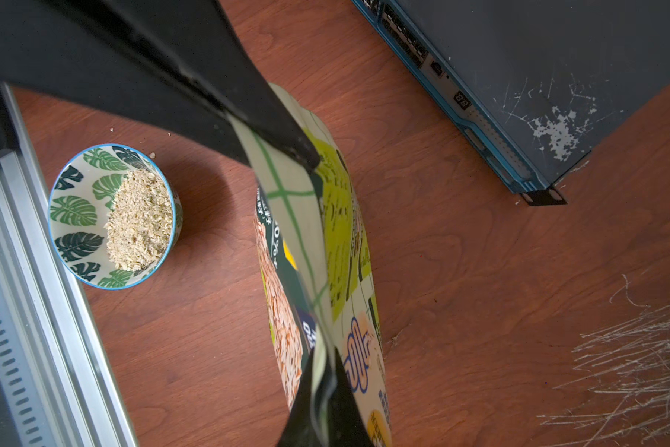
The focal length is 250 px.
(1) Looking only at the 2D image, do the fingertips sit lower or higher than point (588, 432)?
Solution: In the 2D image, the fingertips appear higher than point (588, 432).
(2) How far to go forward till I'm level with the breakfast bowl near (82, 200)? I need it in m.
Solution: Close to 0.164 m.
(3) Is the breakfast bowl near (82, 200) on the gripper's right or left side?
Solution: From what I can see, left.
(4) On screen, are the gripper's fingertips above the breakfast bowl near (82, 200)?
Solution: No.
